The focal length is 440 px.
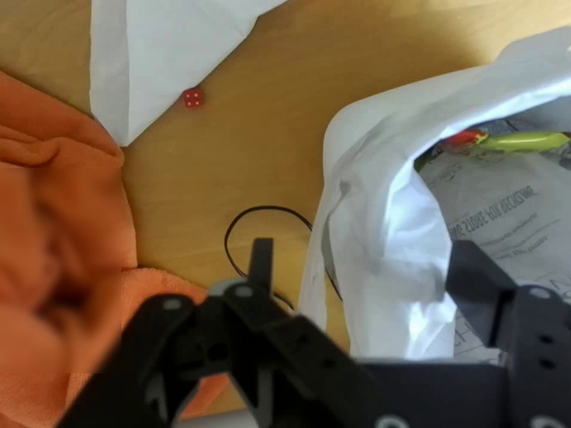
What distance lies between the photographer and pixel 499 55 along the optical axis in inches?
14.90

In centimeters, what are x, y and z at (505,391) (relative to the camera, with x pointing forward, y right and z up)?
(8.2, 4.1, -3.3)

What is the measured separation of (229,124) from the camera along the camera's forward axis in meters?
0.416

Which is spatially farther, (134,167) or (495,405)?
(134,167)

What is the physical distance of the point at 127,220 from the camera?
0.418 meters

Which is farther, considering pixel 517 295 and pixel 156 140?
pixel 156 140

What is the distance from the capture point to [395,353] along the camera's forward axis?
6.15 inches

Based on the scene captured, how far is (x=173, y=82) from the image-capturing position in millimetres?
389

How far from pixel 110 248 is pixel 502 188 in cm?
36.9

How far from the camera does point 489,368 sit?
0.094 meters

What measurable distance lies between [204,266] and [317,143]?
17.4cm

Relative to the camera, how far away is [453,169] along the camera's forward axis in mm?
431

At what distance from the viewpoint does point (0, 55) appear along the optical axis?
0.378 metres

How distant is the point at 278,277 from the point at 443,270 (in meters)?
0.311

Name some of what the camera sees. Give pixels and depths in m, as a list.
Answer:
- red die (193, 97): 0.395 m
- worktop (254, 149): 0.426 m

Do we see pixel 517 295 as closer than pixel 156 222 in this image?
Yes

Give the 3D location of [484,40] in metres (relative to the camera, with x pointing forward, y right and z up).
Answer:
(0.414, 0.187, 0.164)

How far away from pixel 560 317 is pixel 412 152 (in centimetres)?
6.7
